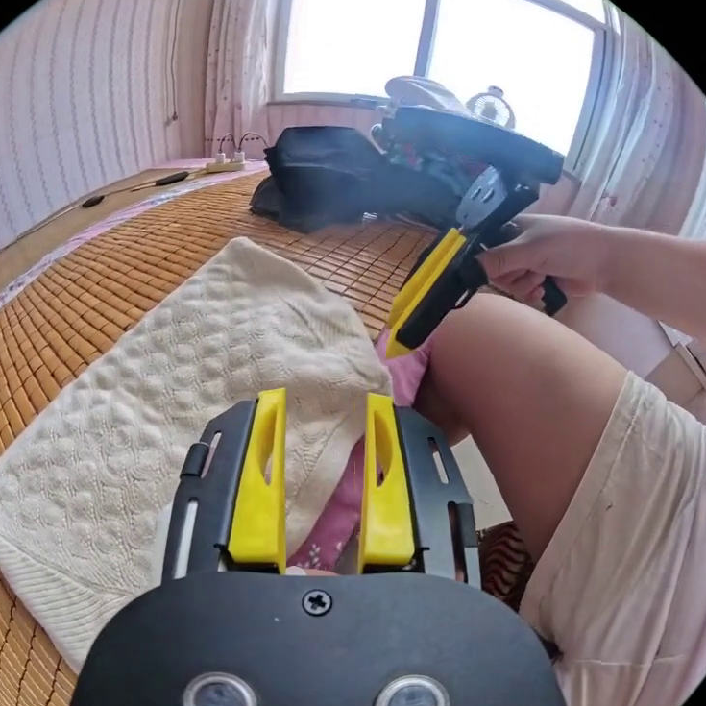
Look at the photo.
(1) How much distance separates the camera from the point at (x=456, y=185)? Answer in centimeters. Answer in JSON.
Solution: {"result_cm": 60.0}
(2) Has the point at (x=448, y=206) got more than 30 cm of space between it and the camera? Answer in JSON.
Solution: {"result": true}
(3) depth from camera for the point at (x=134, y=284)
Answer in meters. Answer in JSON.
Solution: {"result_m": 0.389}
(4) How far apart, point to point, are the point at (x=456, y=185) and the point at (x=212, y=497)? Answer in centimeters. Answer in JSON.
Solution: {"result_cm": 77.6}
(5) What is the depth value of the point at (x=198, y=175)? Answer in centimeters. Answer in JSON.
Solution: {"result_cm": 102.7}
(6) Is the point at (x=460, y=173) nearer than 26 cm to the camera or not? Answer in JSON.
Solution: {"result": false}
